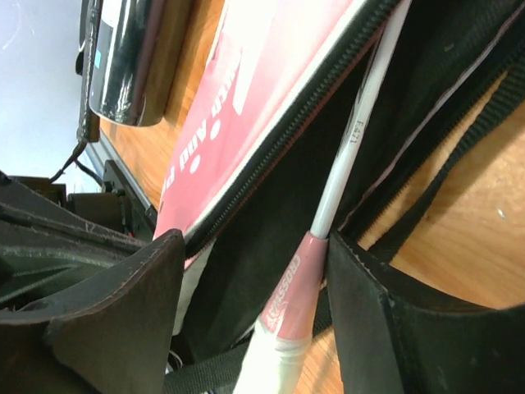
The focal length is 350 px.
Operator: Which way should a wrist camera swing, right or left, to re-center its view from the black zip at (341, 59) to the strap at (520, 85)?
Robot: Right
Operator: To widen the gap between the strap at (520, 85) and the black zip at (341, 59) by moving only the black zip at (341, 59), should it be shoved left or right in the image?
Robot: Left
